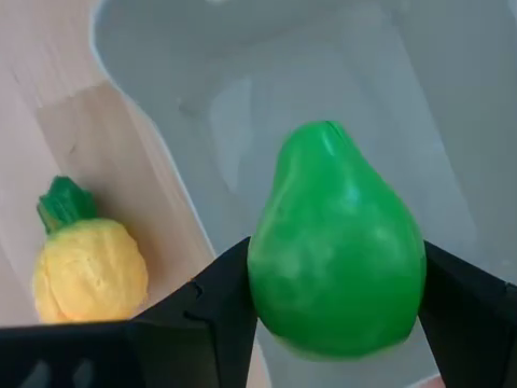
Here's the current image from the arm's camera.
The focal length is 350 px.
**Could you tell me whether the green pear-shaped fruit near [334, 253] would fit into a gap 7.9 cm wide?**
yes

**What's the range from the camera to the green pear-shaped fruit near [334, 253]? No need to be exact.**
Relative to the camera, the green pear-shaped fruit near [334, 253] sits at a depth of 7 cm.

